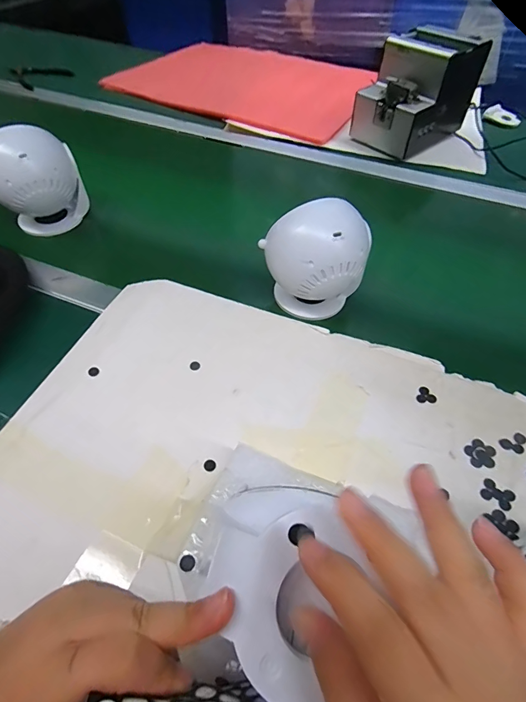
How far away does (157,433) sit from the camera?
1.176ft

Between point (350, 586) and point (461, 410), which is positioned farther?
point (461, 410)

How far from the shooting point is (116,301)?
45.2 centimetres

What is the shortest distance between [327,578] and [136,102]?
94.8 centimetres

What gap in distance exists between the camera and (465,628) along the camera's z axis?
135 millimetres

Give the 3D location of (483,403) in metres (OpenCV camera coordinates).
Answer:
(0.215, 0.051, 0.375)

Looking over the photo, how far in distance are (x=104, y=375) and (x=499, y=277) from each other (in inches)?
46.48

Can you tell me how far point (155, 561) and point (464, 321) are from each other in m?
1.235

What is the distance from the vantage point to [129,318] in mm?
431

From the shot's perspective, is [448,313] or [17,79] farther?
[448,313]

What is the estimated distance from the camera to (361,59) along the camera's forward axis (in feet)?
3.103

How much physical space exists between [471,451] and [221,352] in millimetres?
257

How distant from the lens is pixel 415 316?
132.0 cm

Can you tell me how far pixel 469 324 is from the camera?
4.072 ft

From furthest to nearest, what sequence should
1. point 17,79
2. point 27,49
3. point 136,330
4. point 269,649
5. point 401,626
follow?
point 27,49
point 17,79
point 136,330
point 269,649
point 401,626

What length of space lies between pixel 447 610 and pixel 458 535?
0.088 feet

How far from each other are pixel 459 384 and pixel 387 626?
1.011 feet

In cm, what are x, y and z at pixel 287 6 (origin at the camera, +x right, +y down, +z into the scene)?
(5.9, -82.2, 91.6)

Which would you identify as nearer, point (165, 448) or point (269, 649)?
point (269, 649)

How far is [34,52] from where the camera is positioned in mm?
1178

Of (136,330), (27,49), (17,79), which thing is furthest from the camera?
(27,49)

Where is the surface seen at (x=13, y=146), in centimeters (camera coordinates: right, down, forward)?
(-29.1, -23.8, 44.7)

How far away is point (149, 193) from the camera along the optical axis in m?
0.838
